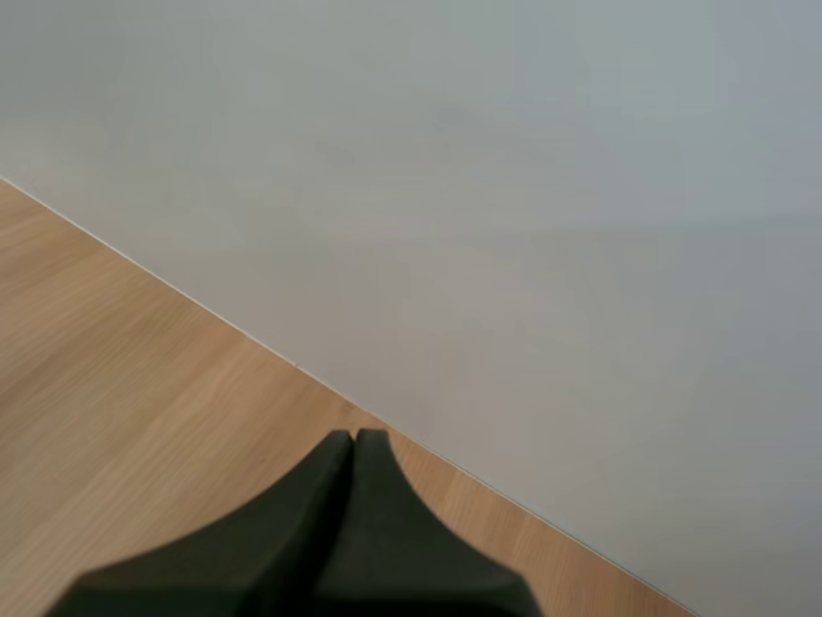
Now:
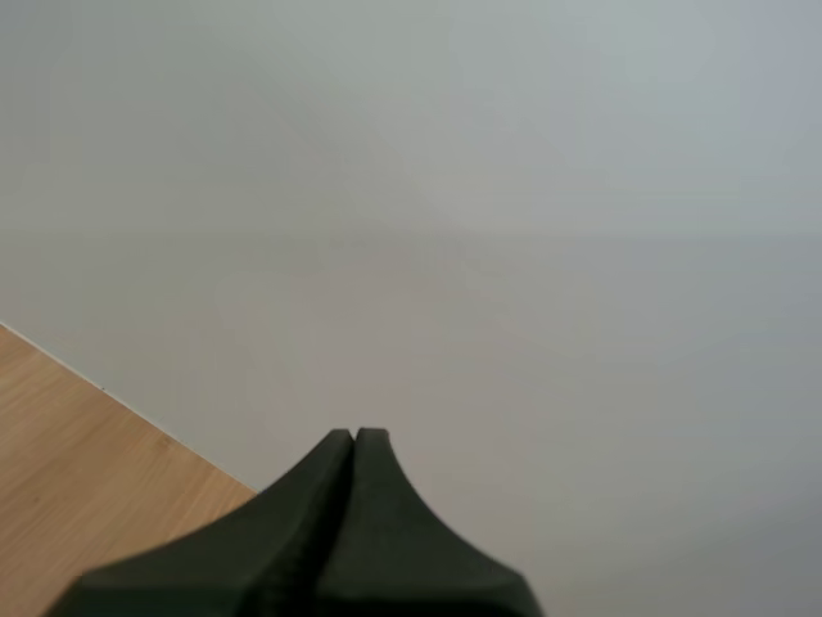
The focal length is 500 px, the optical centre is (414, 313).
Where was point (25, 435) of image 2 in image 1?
[249, 409]
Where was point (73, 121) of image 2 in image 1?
[238, 162]
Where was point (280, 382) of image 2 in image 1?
[433, 363]
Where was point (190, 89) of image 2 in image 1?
[319, 123]
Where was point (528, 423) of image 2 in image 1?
[680, 406]
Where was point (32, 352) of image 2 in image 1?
[244, 339]
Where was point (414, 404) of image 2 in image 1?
[557, 384]
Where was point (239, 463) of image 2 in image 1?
[408, 424]
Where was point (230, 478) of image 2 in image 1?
[403, 436]
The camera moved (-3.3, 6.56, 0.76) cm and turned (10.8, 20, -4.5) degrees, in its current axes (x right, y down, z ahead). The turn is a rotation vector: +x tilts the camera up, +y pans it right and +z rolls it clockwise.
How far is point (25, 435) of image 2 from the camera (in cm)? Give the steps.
In image 1: (249, 409)
Lens distortion: small
With the camera's turn undone = (249, 409) rotated by (-10.8, -20, 4.5) degrees = (-15, 521)
Shift in y = 521 − 435 = 86 px
Pixels from centre = 521 − 313 = 208 px
Depth = (focal length × move down − pixels from centre × move ahead) ÷ shift = (500 × 6.56 − 208 × 0.76) ÷ 86 = (3280 − 158.08) ÷ 86 = 3121.92 ÷ 86 = 36.3 cm
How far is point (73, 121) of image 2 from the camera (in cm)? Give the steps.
In image 1: (238, 162)
Lens distortion: small
With the camera's turn undone = (238, 162) rotated by (-10.8, -20, 4.5) degrees = (30, 218)
Shift in y = 218 − 121 = 97 px
Pixels from centre = 218 − 313 = -95 px
Depth = (focal length × move down − pixels from centre × move ahead) ÷ shift = (500 × 6.56 − (-95) × 0.76) ÷ 97 = (3280 − (-72.2)) ÷ 97 = 3352.2 ÷ 97 = 34.6 cm
